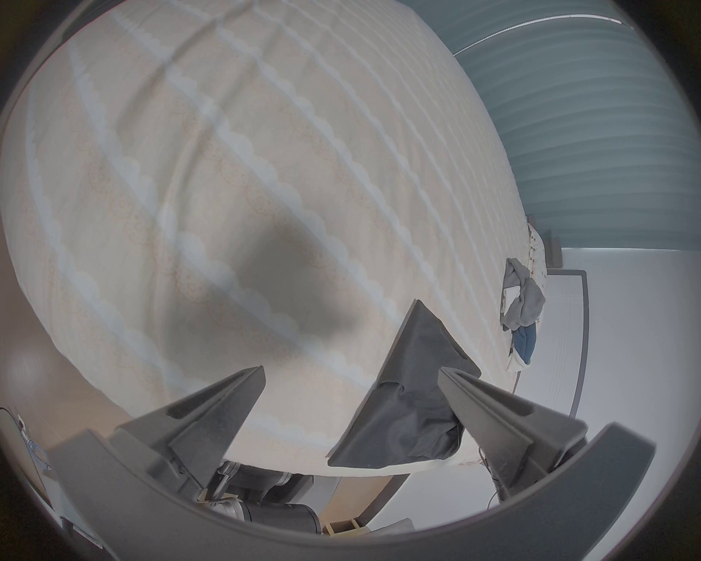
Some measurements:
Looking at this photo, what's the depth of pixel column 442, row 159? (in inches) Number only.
10.6
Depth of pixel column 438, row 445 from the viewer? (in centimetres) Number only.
26.7
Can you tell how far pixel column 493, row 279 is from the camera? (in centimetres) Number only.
41.8
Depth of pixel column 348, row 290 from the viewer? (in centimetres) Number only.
17.0
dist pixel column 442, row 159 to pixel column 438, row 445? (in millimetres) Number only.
519
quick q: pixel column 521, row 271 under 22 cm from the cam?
No
